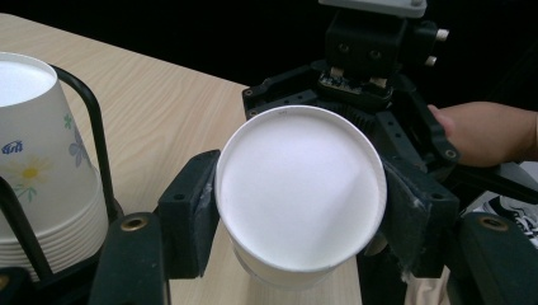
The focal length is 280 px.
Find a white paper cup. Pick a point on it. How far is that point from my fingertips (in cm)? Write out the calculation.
Where the fingertips would meet: at (292, 170), depth ≈ 11.4 cm
White paper cup: at (301, 187), depth ≈ 8.5 cm
Forward = object depth - fingertip depth = 8.5 - 11.4 = -2.9 cm
Right of the fingertips ≈ 0.0 cm
Down from the fingertips ≈ 0.3 cm
Straight-line distance = √(forward² + right² + down²) = √((-2.9)² + 0.0² + 0.3²) = 2.9 cm
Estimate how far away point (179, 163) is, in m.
0.31
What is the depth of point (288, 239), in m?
0.08
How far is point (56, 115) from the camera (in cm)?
13.6
